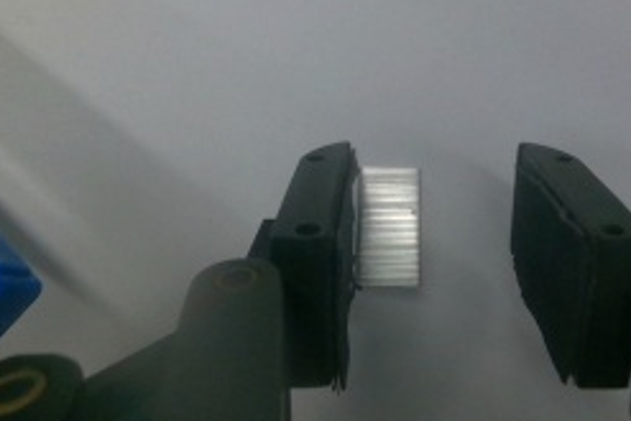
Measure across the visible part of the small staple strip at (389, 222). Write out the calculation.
True span ≈ 2.5 cm
Edge pixels: (389, 167), (389, 287)
Span in pixels = 287 - 167 = 120 px
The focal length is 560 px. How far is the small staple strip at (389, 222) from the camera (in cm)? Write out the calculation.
Depth = focal length × true span / span in pixels = 560 × 2.5 / 120 = 11.7 cm
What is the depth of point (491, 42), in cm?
12.9
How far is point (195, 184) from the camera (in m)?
0.121
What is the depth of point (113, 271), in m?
0.116
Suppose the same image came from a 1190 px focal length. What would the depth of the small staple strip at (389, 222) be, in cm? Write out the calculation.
Depth = focal length × true span / span in pixels = 1190 × 2.5 / 120 = 24.8 cm
